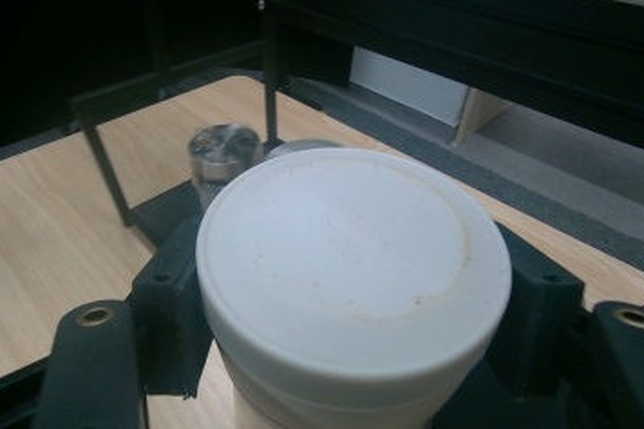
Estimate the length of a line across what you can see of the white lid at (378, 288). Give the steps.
Actual span ≈ 5.4 cm
Edge pixels: (201, 288), (511, 288)
Span in pixels = 511 - 201 = 310 px
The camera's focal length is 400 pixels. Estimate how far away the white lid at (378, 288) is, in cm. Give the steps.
Depth = focal length * actual span / span in pixels = 400 * 5.4 / 310 = 7.0 cm
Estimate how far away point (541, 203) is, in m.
1.454
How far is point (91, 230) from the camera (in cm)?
44.1
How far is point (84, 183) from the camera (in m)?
0.503
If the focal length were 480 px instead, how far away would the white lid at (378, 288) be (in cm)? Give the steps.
Depth = focal length * actual span / span in pixels = 480 * 5.4 / 310 = 8.4 cm
